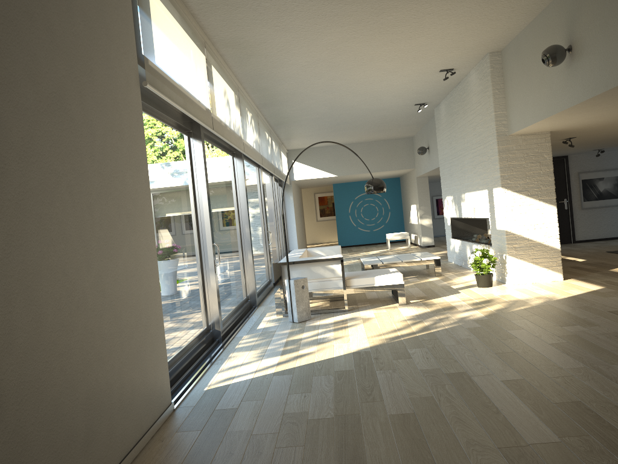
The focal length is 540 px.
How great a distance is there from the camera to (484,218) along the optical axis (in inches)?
312

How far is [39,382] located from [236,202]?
5257 mm

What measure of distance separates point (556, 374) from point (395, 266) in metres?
5.26

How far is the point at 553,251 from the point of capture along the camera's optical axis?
6.98 metres

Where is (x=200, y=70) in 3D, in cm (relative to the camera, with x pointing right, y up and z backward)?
(-102, 145, -503)

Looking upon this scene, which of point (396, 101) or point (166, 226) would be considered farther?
point (396, 101)

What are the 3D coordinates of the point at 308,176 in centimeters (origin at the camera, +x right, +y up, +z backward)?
(-3, 134, -1481)

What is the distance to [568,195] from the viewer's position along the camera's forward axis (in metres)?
11.8

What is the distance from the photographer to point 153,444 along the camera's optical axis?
289 centimetres

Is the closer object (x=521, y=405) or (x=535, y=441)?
(x=535, y=441)

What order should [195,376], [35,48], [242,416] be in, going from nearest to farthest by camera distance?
1. [35,48]
2. [242,416]
3. [195,376]

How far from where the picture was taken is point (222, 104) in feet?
19.7

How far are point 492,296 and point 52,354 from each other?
17.5 ft

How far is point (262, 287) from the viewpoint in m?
8.17

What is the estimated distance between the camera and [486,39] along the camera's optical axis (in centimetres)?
640

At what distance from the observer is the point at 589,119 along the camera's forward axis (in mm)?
6222

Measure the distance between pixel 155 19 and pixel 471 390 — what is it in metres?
3.24

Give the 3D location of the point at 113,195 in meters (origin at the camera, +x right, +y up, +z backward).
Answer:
(-1.02, 0.15, -2.80)

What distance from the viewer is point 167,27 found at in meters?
4.04

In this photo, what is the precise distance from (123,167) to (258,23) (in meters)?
2.78

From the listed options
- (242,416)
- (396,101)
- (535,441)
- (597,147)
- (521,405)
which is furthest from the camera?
(597,147)

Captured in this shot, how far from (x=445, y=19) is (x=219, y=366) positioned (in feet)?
13.5

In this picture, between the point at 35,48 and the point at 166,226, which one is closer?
the point at 35,48
